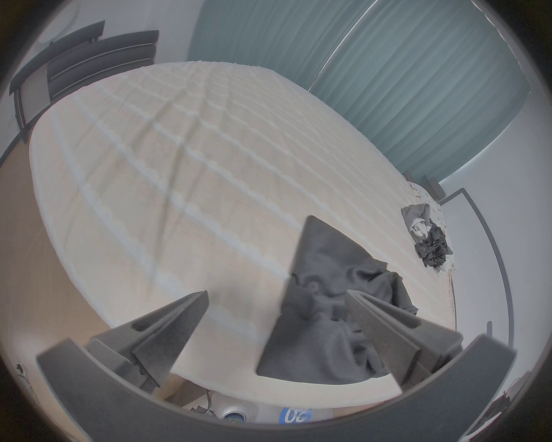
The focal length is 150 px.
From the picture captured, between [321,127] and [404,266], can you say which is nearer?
[404,266]

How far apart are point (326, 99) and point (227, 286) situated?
1673mm

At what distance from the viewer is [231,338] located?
11.8 cm

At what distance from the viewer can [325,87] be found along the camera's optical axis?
105.6cm

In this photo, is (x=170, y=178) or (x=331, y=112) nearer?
(x=170, y=178)

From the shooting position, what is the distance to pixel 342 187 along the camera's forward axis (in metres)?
0.344

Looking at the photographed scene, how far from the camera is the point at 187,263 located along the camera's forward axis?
13.3 cm

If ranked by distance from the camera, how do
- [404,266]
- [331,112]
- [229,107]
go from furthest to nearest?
[331,112], [404,266], [229,107]

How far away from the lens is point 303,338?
0.136 meters

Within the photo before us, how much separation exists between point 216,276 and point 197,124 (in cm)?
26.5

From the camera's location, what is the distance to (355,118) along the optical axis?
3.801 ft

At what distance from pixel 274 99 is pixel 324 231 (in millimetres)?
533

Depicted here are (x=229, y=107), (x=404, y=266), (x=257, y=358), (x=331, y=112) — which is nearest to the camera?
(x=257, y=358)

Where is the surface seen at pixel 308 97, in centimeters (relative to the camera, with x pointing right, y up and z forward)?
(20.6, 76.5, 75.3)

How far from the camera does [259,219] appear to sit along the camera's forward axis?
0.198 meters

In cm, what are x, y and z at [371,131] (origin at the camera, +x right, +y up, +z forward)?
(94.8, 88.1, 117.1)

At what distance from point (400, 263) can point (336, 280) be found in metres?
0.310

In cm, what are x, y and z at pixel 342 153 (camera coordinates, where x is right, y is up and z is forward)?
(23.3, 23.4, 46.6)

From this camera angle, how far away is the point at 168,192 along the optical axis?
0.156m

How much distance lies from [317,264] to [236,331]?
123mm

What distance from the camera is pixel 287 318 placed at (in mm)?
142

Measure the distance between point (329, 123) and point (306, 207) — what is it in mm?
594
